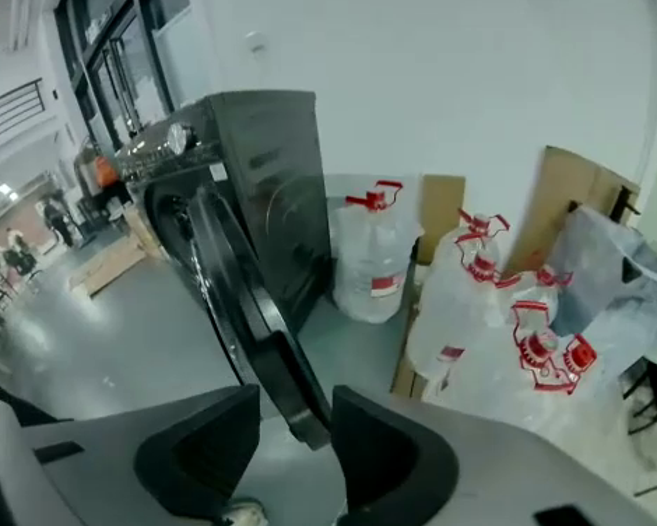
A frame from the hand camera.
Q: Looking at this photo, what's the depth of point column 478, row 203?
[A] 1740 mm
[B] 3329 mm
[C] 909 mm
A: C
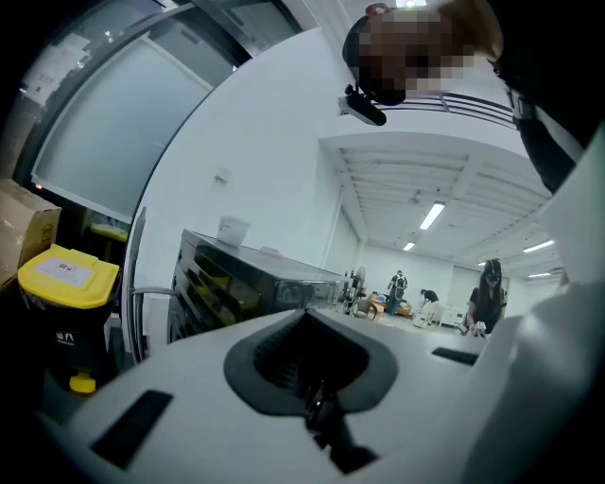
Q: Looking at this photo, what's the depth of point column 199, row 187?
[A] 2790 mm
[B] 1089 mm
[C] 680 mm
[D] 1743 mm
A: C
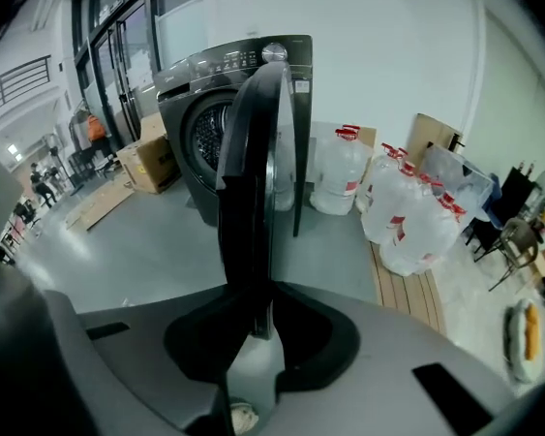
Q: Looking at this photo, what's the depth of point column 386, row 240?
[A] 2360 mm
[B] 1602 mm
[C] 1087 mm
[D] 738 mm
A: D
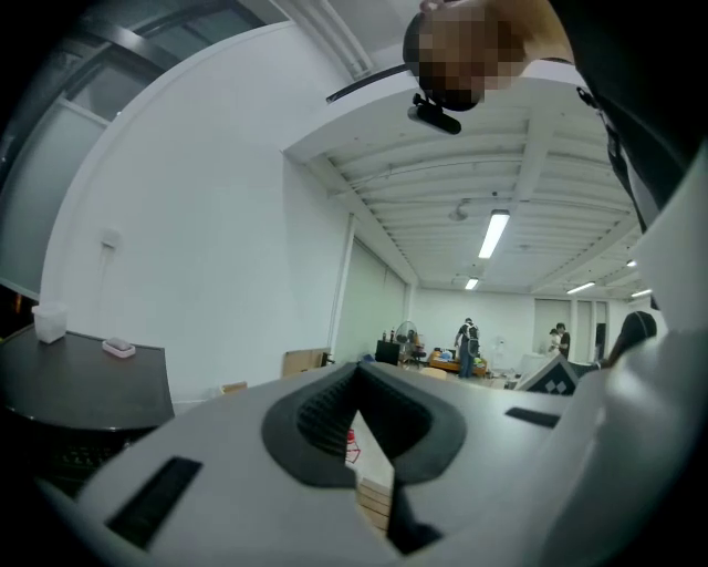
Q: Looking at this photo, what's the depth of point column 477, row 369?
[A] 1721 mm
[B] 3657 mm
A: B
